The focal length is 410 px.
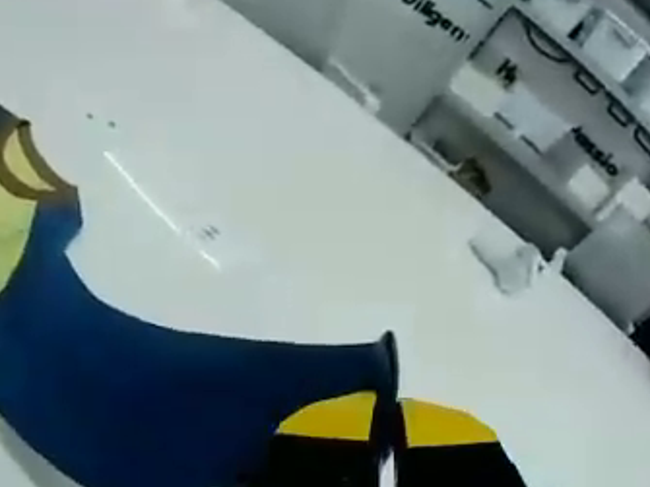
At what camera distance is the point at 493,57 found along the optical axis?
2092 millimetres

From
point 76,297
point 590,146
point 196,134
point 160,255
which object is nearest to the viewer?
point 76,297

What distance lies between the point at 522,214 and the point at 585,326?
5.829 ft

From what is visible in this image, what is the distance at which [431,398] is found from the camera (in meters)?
0.434

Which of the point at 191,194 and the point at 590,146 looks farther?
the point at 590,146

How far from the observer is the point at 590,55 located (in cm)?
139.5

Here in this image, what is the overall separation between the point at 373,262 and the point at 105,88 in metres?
0.448

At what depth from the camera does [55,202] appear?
339mm

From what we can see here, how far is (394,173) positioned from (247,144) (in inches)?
11.99

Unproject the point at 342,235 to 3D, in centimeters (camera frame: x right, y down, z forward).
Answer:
(2.4, -1.0, 55.4)

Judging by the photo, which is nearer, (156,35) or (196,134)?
(196,134)

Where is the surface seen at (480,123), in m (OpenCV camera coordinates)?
(0.706, -0.549, 1.726)

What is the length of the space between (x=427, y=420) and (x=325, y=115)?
0.739m

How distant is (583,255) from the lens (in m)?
1.583

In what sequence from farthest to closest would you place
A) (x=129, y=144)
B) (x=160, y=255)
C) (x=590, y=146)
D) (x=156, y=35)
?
1. (x=590, y=146)
2. (x=156, y=35)
3. (x=129, y=144)
4. (x=160, y=255)

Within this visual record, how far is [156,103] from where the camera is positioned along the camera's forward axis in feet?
1.720

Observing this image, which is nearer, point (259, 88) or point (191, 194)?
point (191, 194)

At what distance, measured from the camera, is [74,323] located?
277 mm

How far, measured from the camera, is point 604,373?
0.670 m

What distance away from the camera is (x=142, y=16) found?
665 mm

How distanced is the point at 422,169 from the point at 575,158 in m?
1.516

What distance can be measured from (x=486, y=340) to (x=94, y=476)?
0.524m

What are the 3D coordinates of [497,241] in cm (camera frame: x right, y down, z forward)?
(33.1, 0.0, 74.3)
